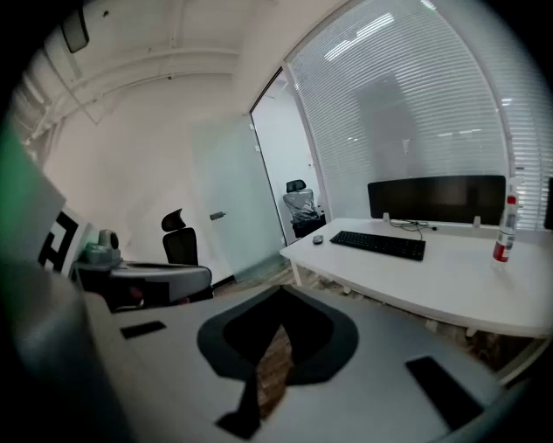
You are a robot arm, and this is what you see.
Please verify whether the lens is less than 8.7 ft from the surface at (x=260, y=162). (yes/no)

yes

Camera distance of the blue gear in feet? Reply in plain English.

I can't find the blue gear in this picture.

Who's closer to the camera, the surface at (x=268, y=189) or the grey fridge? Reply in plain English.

I can't tell, because I don't see any grey fridge.

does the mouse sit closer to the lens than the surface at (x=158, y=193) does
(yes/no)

yes

